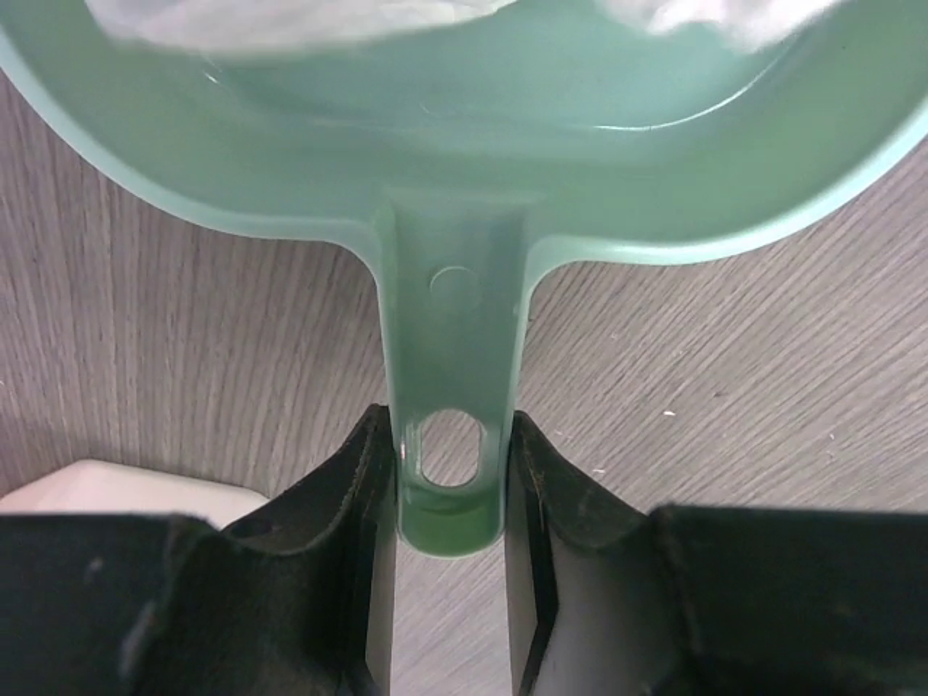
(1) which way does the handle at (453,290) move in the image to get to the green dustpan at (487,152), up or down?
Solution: Up.
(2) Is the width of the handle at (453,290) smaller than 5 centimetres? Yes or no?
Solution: Yes.
